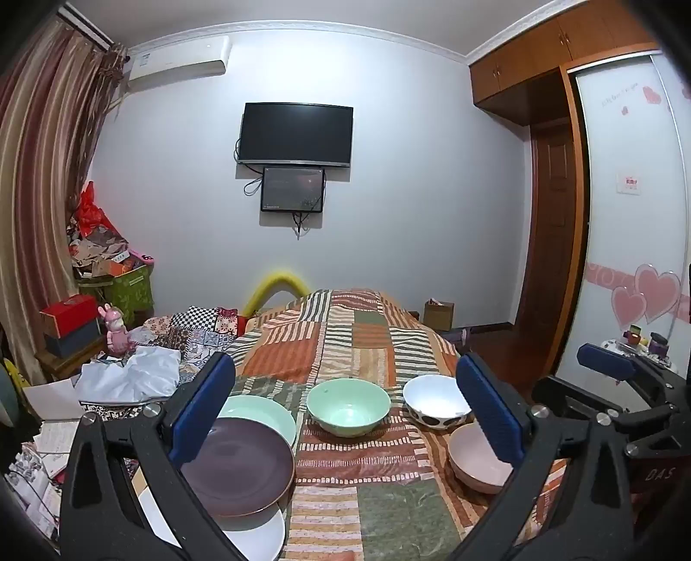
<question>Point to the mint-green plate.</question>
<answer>(263,416)</answer>
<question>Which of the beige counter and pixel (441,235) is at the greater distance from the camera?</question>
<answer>Can't see any beige counter.</answer>
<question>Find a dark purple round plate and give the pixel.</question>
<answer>(242,465)</answer>
